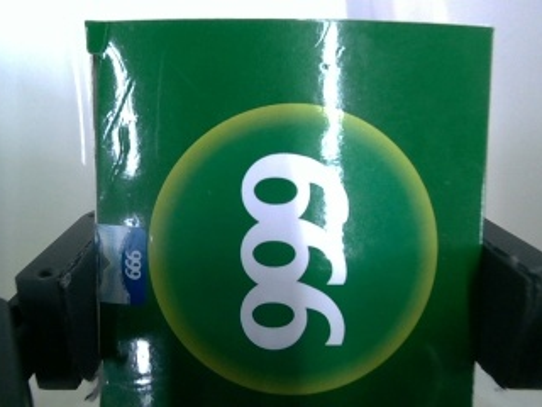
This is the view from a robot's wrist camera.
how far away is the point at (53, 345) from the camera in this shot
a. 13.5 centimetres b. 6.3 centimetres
b.
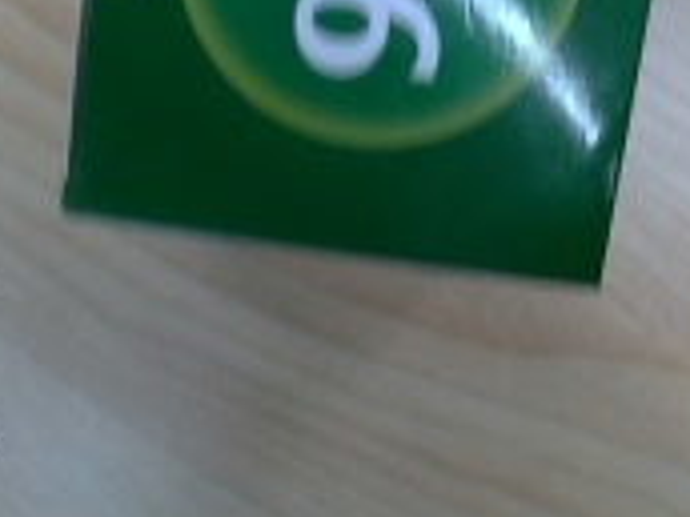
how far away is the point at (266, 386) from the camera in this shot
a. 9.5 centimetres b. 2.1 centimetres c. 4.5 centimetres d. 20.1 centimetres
d.
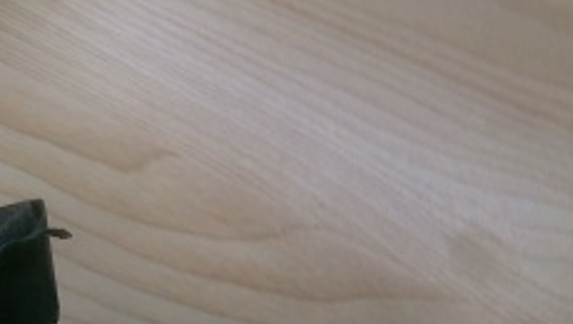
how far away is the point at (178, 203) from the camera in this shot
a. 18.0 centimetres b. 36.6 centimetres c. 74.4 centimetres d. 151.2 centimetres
a.
